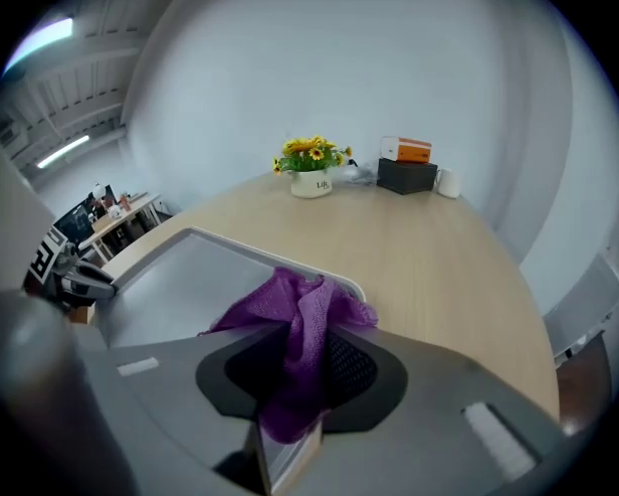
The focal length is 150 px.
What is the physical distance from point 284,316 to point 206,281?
0.157m

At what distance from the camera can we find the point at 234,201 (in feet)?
1.545

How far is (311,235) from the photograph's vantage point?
277 mm

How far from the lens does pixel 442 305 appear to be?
143 millimetres

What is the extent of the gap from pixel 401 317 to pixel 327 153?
15.97 inches

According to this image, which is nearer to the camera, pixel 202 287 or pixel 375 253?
pixel 202 287

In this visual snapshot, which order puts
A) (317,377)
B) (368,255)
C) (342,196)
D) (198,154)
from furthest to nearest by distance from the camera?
(198,154)
(342,196)
(368,255)
(317,377)

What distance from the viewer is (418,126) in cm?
41.4

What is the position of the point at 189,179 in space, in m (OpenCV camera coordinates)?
(-1.297, -0.737, 1.289)

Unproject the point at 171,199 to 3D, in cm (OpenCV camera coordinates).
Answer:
(-222.9, -77.4, 186.1)

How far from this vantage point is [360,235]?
0.265m

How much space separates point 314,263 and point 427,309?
159 millimetres

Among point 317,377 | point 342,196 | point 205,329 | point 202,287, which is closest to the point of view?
point 317,377

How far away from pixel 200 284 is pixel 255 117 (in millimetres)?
941

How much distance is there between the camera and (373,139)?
53.1 cm

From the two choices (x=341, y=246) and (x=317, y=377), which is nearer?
(x=317, y=377)

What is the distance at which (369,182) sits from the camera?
0.499 metres

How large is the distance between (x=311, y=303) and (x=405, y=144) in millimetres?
508

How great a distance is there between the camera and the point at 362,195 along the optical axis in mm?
422

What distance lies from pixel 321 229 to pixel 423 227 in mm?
218

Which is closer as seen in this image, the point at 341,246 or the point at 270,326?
the point at 270,326

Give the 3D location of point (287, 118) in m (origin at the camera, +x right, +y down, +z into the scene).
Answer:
(-0.107, -0.656, 0.619)

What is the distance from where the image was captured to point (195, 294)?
168mm
